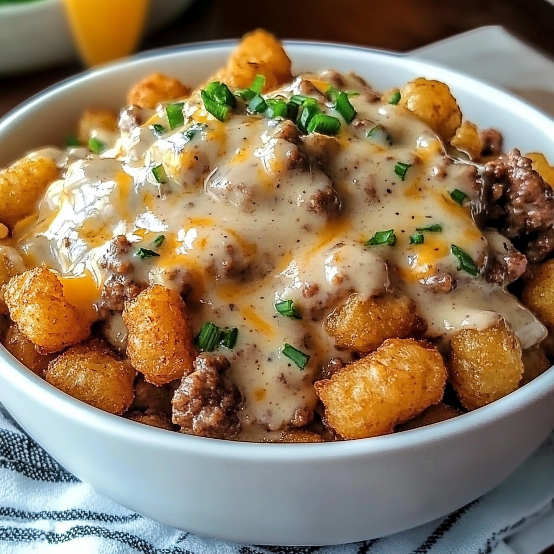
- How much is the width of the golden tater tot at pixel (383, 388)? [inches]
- 0.7 inches.
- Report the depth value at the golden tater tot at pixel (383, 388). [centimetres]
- 26.5 centimetres.
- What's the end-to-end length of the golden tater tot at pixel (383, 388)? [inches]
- 1.2 inches.
